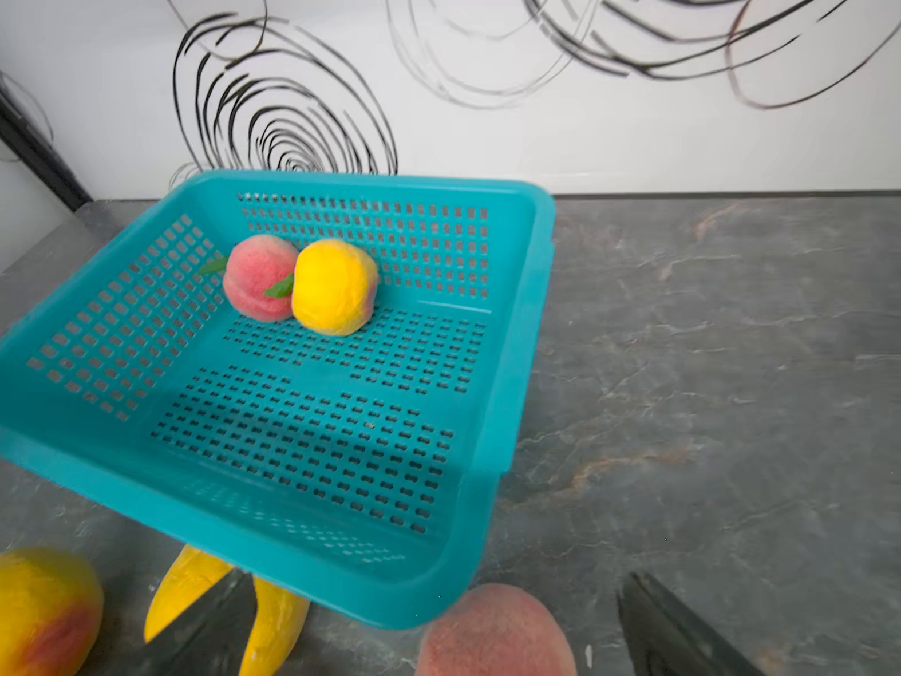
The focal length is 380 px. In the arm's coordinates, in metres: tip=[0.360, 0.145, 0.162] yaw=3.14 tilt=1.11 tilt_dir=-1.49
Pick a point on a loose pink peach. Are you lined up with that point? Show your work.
Loose pink peach: at (494, 631)
Going straight down, the gripper lands at: (479, 579)
Offset right in the image ≈ 0.002 m
Offset up in the image ≈ -0.014 m
Image right, in the arm's axes = (cos(yaw), sin(yaw)) = (cos(3.14), sin(3.14)) = (-1.000, 0.002)
Image up, in the arm's axes = (-sin(yaw), cos(yaw)) = (-0.002, -1.000)
Move = offset right × image right + offset up × image up = 0.002 × (-1.000, 0.002) + (-0.014) × (-0.002, -1.000) = (-0.002, 0.014) m
Goal = tip + move = (0.360, 0.145) + (-0.002, 0.014) = (0.358, 0.159) m
Distance to move = √((-0.002)² + 0.014²) = 0.014 m
Lined up (within 0.02 m)? 0.014 < 0.02, so yes
